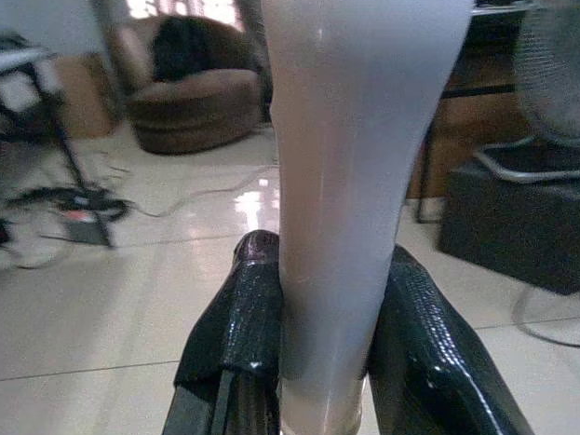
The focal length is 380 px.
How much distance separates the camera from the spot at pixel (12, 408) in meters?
0.852
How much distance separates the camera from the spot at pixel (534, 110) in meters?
0.870
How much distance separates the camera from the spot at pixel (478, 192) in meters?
1.001
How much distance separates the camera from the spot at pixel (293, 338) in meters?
0.071
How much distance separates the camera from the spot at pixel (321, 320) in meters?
0.067
